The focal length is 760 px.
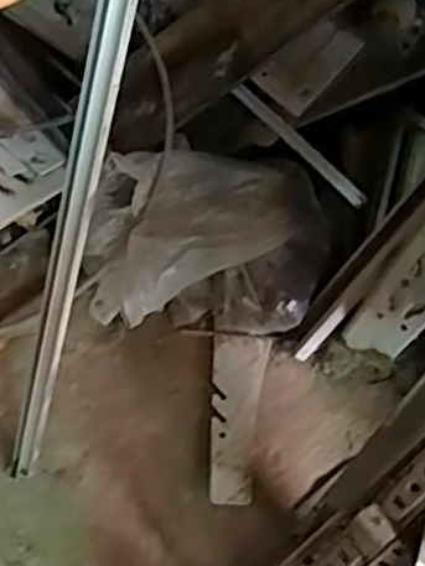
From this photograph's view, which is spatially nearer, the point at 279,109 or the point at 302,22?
the point at 302,22

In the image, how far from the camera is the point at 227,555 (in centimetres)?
63.8

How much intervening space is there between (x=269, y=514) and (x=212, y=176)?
298 mm

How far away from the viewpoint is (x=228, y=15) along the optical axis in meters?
0.69

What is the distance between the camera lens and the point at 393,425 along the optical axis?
0.53 meters

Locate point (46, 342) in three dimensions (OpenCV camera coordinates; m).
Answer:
(-0.121, 0.043, 0.542)

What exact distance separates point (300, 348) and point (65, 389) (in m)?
0.22

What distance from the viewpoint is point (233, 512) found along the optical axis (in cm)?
65.4

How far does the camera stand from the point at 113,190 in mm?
667

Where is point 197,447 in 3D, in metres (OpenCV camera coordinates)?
(-0.013, 0.147, 0.673)

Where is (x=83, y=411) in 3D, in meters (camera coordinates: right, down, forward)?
(-0.117, 0.117, 0.680)

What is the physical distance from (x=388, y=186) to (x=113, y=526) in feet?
1.32

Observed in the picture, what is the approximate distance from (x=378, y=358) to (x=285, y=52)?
0.957ft

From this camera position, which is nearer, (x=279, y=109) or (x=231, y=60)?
(x=231, y=60)

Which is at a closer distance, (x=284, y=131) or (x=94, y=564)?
(x=94, y=564)

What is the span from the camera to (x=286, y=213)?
0.67 m

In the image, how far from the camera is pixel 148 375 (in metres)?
0.70

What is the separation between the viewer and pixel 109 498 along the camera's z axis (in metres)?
0.65

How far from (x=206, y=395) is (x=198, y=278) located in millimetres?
108

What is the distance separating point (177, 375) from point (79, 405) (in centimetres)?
9.4

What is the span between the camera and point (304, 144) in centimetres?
74.8
